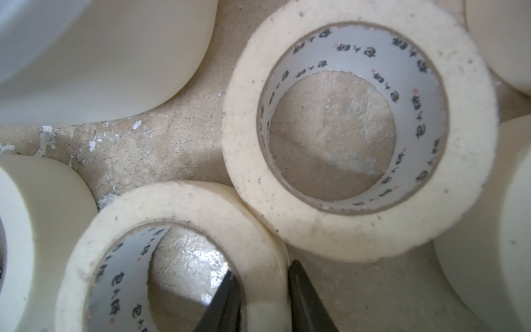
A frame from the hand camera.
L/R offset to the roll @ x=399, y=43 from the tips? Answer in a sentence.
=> The arm's lateral step to align the jaws with the roll @ x=399, y=43 is 6 centimetres to the right.
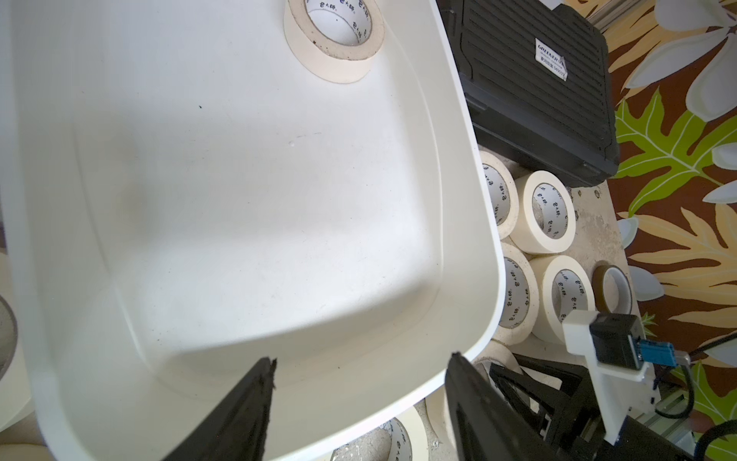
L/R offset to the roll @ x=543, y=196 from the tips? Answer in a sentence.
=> The arm's lateral step to align the jaws with the roll @ x=543, y=196 is 29 centimetres to the right.
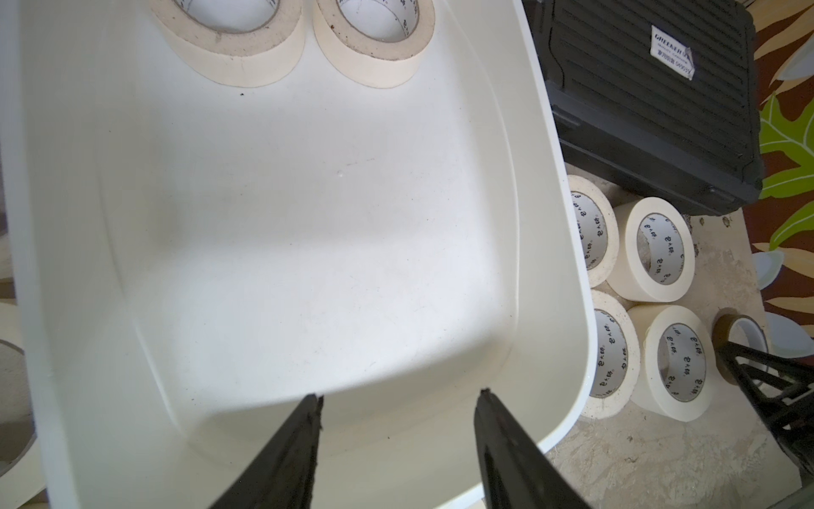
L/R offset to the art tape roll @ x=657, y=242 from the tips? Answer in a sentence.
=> The arm's lateral step to align the jaws with the art tape roll @ x=657, y=242 is 33 centimetres to the right.
